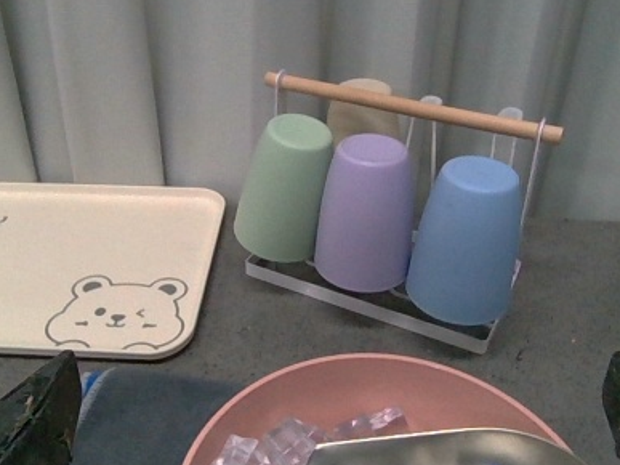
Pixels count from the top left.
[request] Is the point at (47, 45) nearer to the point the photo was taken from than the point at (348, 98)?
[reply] No
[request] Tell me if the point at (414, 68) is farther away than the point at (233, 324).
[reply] Yes
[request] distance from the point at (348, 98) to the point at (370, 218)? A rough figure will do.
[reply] Approximately 127mm
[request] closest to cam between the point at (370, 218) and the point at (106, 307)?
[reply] The point at (370, 218)
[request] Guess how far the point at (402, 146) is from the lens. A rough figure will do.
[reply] Approximately 475mm
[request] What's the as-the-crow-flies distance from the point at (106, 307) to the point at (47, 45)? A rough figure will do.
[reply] Approximately 284mm
